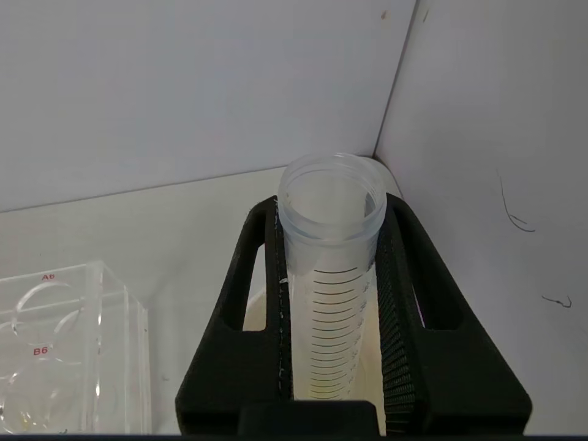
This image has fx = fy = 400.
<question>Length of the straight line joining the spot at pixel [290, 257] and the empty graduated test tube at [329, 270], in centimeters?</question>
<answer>approx. 1.2 cm</answer>
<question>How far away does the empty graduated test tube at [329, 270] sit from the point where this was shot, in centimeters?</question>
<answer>approx. 11.5 cm</answer>
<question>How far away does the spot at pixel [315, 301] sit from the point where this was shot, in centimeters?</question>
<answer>approx. 12.4 cm</answer>
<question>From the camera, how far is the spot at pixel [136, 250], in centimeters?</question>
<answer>approx. 28.5 cm</answer>
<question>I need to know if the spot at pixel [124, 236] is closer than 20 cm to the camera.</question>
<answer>no</answer>
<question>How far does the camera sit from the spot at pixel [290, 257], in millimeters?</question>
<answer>approx. 118 mm</answer>
